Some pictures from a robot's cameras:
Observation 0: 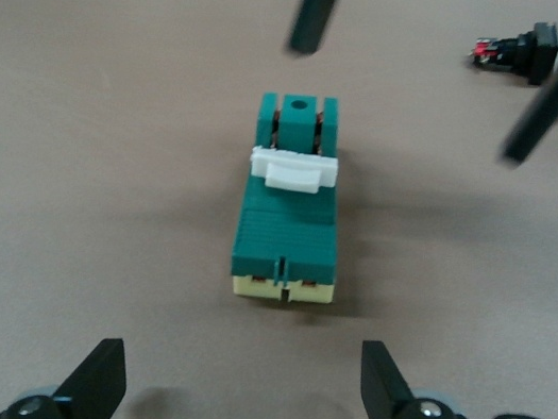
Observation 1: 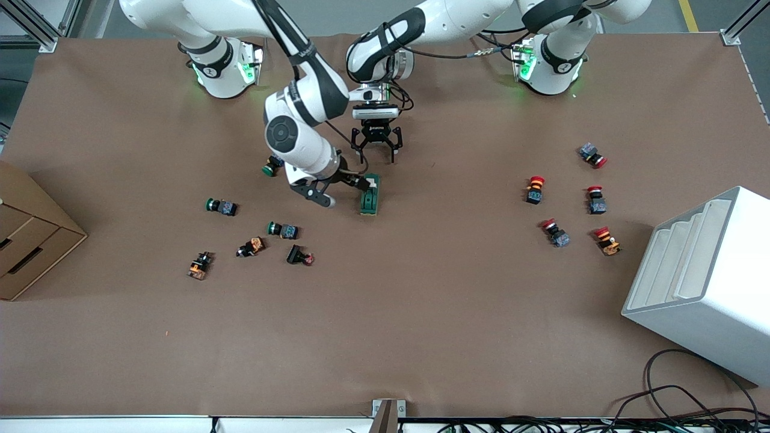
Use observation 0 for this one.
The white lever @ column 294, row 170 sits 17.7 cm from the camera.
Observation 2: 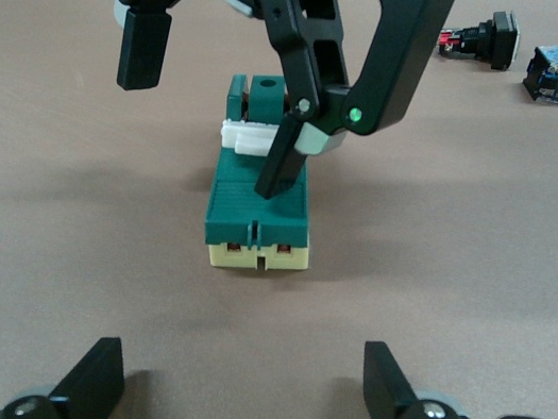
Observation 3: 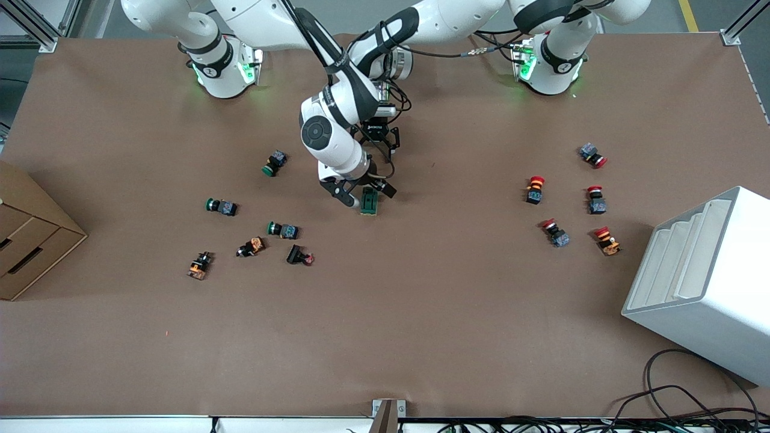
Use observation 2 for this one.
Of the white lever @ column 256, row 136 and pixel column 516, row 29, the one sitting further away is pixel column 516, row 29.
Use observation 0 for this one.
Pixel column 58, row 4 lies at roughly 43.9 cm from the camera.
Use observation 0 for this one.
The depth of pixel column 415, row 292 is 18.9 cm.
